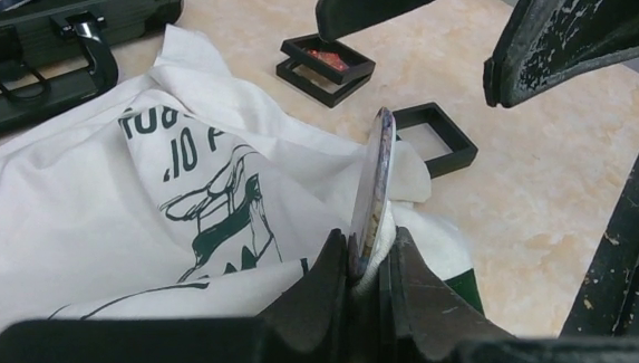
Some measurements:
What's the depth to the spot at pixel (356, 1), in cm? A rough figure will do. Approximately 16 cm.
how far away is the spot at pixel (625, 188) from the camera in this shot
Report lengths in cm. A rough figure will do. Approximately 45 cm.
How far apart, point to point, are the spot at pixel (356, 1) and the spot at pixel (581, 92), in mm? The distance is about 490 mm.
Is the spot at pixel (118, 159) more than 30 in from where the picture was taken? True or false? False.
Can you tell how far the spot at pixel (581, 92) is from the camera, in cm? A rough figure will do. 54 cm or so.
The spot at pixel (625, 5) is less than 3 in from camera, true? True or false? False.
